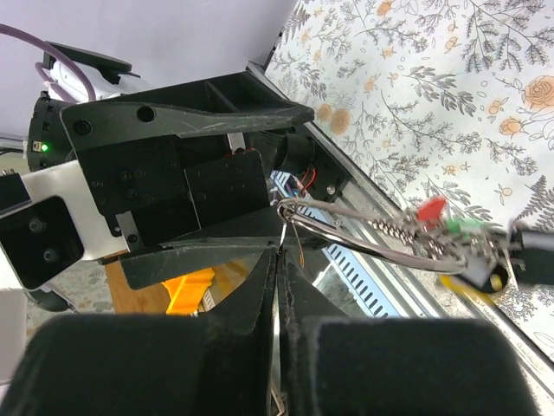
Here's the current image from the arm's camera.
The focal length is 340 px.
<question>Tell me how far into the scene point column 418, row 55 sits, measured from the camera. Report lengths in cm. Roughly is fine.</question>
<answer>I'd estimate 42 centimeters.</answer>
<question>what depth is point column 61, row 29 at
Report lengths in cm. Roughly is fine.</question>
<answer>The depth is 56 centimeters.</answer>
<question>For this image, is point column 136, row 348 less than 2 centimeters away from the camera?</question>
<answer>no</answer>
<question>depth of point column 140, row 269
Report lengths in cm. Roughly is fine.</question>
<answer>Approximately 19 centimeters.</answer>
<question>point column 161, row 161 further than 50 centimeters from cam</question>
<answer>no</answer>
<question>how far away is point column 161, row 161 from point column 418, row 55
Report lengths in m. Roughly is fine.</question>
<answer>I'd say 0.37 meters.</answer>
